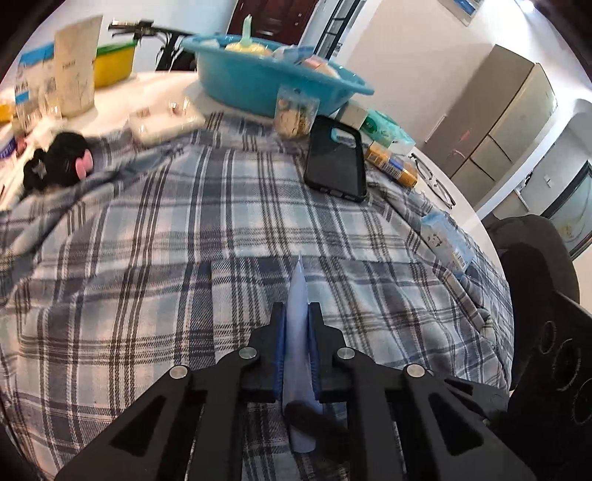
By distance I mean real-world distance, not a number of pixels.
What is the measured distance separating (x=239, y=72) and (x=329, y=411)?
344 millimetres

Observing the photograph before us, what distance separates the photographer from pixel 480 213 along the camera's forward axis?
156.4cm

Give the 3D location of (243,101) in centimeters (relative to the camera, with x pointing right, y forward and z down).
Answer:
(-7.2, 26.2, -20.5)

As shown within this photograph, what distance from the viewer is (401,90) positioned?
1.183 m

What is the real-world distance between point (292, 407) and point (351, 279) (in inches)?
4.44

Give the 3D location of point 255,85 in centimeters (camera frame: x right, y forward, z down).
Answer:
(-5.0, 22.9, -20.7)

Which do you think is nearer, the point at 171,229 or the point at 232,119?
the point at 171,229

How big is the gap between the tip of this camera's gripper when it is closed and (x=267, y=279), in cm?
3.1

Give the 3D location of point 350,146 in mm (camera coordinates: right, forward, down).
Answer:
(75, 283, -141)

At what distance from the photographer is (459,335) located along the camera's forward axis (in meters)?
0.180

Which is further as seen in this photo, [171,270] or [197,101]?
[197,101]

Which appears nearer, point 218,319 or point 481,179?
point 218,319

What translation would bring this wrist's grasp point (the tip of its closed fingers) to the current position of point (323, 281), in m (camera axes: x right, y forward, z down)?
(0.021, 0.036, -0.011)

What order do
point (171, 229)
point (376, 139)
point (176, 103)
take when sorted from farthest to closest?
point (376, 139) > point (176, 103) > point (171, 229)

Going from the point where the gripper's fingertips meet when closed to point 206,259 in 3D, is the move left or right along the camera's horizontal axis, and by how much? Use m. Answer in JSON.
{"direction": "left", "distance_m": 0.059}

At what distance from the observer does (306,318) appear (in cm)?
10.8

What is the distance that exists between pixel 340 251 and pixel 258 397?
14.2 centimetres

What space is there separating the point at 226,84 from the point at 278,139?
116mm

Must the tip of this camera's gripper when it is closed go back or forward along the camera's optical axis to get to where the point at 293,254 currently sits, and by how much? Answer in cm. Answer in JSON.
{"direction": "forward", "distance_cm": 4.0}

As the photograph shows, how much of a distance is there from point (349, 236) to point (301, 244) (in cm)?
5.1

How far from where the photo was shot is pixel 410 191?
0.302m

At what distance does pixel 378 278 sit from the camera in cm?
18.3

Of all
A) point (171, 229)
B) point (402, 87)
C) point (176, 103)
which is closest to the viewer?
point (171, 229)

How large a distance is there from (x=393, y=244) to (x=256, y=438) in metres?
0.202

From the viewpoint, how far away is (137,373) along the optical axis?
0.089 m

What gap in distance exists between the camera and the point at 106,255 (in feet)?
0.366

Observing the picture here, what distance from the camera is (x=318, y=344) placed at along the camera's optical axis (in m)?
0.085
